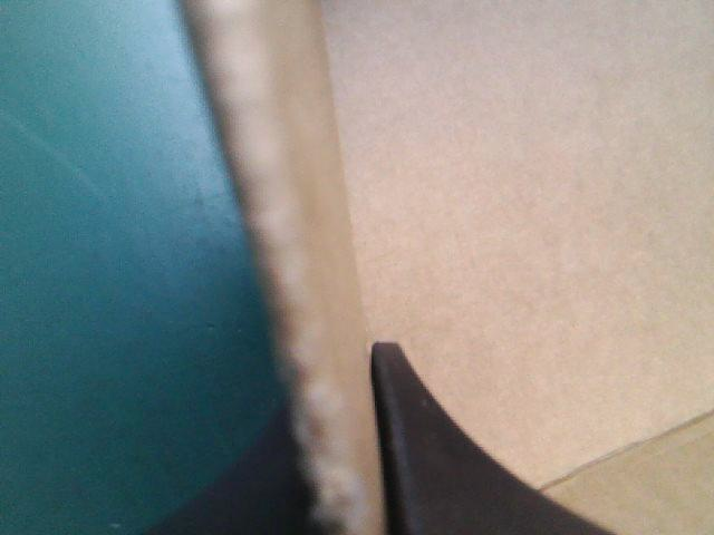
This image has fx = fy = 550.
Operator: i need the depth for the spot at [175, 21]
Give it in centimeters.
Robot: 20.6cm.
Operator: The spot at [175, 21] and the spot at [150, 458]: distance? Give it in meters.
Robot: 0.160m.
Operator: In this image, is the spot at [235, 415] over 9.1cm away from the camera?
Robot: Yes.
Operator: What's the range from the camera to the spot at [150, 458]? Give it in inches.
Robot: 7.8in.
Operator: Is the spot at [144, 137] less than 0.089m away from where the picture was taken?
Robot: No.
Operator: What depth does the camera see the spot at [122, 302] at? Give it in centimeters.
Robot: 19.8cm.
